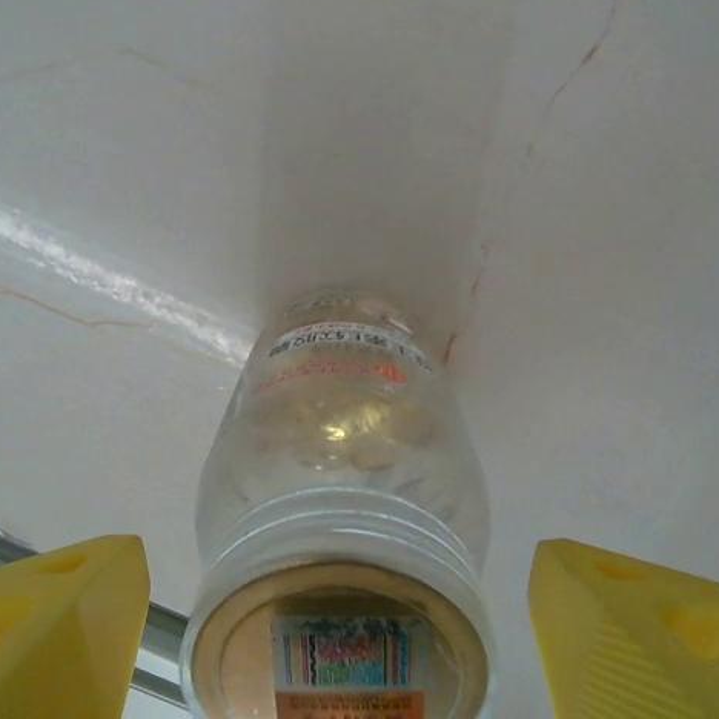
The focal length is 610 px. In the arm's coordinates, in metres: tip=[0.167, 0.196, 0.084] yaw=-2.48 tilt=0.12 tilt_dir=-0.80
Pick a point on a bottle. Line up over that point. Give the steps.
Bottle: at (344, 510)
Going straight down, the gripper lands at: (339, 566)
Offset right in the image ≈ 0.001 m
Offset up in the image ≈ 0.016 m
Image right, in the arm's axes = (cos(yaw), sin(yaw)) = (cos(-2.48), sin(-2.48)) = (-0.789, -0.614)
Image up, in the arm's axes = (-sin(yaw), cos(yaw)) = (0.614, -0.789)
Move = offset right × image right + offset up × image up = 0.001 × (-0.789, -0.614) + 0.016 × (0.614, -0.789) = (0.009, -0.013) m
New position = tip + move = (0.167, 0.196) + (0.009, -0.013) = (0.176, 0.183) m
Distance to move = √(0.009² + (-0.013)²) = 0.016 m
Lined up to begin with (within 0.02 m)? 0.016 < 0.02, so yes
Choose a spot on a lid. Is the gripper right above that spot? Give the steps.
Lid: at (324, 641)
Going straight down, the gripper lands at: (339, 566)
Offset right in the image ≈ -0.002 m
Offset up in the image ≈ 0.001 m
Image right, in the arm's axes = (cos(yaw), sin(yaw)) = (cos(-2.48), sin(-2.48)) = (-0.789, -0.614)
Image up, in the arm's axes = (-sin(yaw), cos(yaw)) = (0.614, -0.789)
Move = offset right × image right + offset up × image up = -0.002 × (-0.789, -0.614) + 0.001 × (0.614, -0.789) = (0.002, 0.000) m
New position = tip + move = (0.167, 0.196) + (0.002, 0.000) = (0.169, 0.196) m
Distance to move = √(0.002² + 0.000²) = 0.002 m
Lined up (within 0.02 m)? 0.002 < 0.02, so yes
